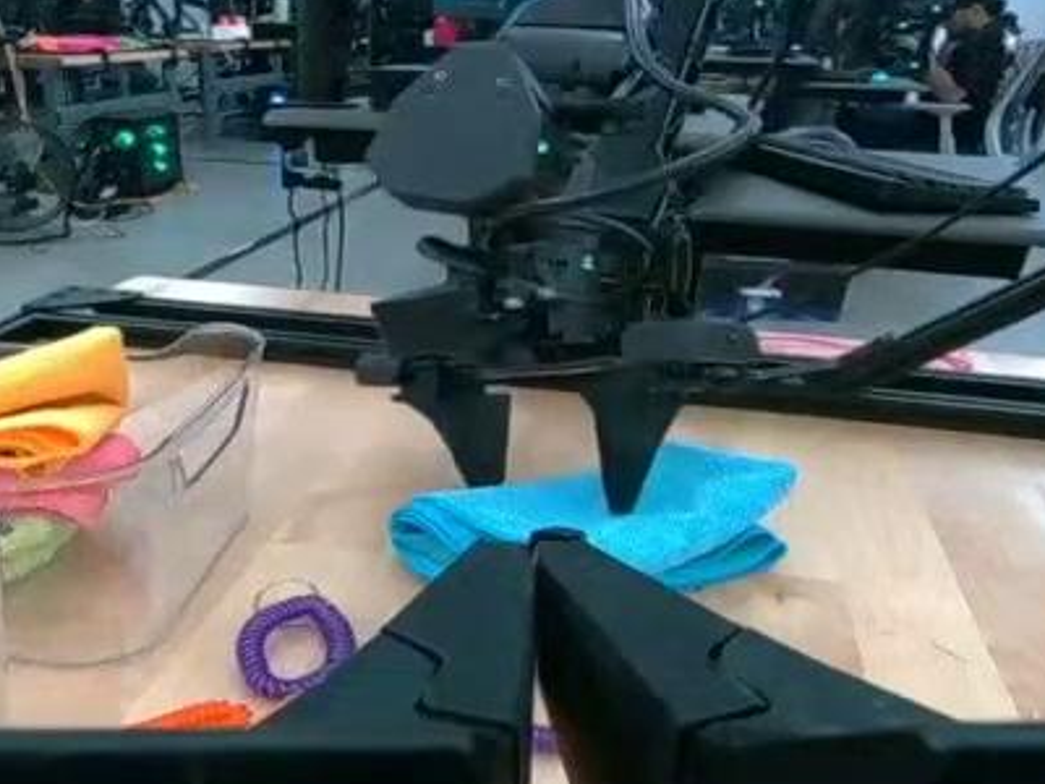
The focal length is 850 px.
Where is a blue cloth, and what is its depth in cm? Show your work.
Position in the image: (693, 542)
Endpoints: (409, 503), (759, 521)
Size in the image = sqrt((759 - 409)**2 + (521 - 503)**2) = 350 px
Actual size ~ 15.0 cm
Depth = focal length * actual size / size in the image = 850 * 15.0 / 350 = 36.4 cm
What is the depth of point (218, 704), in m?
0.295
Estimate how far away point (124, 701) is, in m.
0.299
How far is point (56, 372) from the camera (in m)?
0.338
